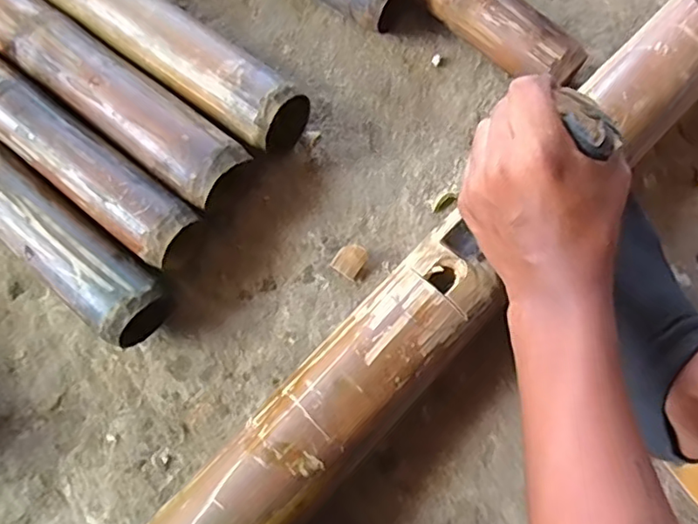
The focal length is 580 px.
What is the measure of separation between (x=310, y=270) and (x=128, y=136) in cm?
18.1

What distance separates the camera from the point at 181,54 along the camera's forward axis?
0.476m

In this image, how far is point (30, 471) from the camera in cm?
45.6

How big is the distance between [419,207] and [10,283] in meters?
0.358

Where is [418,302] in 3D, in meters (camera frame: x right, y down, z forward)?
(0.049, 0.029, 0.410)

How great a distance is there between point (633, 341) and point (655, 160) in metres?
0.232

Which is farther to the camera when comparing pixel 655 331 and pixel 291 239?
pixel 291 239

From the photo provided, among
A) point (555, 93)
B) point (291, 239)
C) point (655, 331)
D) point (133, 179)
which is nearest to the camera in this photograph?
point (555, 93)

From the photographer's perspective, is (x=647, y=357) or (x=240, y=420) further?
(x=240, y=420)

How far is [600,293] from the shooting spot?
30.6cm

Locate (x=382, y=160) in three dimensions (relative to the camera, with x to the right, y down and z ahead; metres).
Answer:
(0.030, -0.092, 0.527)

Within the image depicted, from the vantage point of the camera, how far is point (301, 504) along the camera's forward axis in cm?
38.0

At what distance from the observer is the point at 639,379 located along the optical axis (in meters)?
0.395

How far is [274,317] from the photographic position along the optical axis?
48.3cm

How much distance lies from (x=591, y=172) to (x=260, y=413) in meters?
0.261

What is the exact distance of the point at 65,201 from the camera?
18.31 inches

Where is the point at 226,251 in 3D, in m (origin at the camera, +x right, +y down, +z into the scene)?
(-0.104, -0.008, 0.493)

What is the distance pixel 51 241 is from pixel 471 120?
37.6cm

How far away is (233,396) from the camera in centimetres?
46.4

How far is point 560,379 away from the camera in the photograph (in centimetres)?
29.2

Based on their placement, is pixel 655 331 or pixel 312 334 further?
pixel 312 334

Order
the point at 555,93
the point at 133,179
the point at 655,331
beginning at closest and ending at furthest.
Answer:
the point at 555,93 < the point at 655,331 < the point at 133,179

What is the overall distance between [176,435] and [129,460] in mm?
40
